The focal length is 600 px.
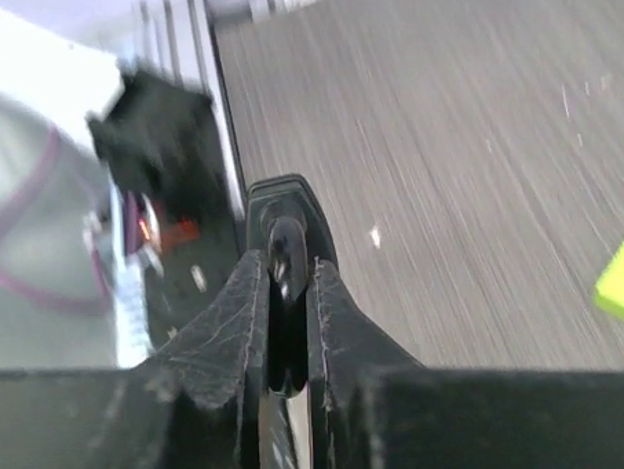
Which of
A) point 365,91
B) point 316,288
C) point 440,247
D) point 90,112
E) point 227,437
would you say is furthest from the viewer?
point 365,91

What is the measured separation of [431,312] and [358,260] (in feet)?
0.240

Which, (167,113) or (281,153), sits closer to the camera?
(167,113)

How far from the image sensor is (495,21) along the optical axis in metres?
0.575

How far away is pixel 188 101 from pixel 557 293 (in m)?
0.308

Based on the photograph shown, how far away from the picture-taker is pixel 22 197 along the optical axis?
60.5 centimetres

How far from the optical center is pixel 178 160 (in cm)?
44.1

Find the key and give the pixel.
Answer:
[278,243]

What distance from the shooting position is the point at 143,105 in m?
0.433

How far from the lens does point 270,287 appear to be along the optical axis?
0.137m

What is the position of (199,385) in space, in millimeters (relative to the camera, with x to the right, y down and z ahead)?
(-14, 18, 72)

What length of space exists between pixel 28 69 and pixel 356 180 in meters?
0.275

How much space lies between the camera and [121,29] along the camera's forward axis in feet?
2.297

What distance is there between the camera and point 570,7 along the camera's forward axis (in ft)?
1.842

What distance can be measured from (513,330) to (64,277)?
0.389 m

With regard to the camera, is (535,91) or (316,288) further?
(535,91)

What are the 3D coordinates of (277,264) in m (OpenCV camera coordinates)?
(-0.008, 0.007, 0.145)

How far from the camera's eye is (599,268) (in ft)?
1.440
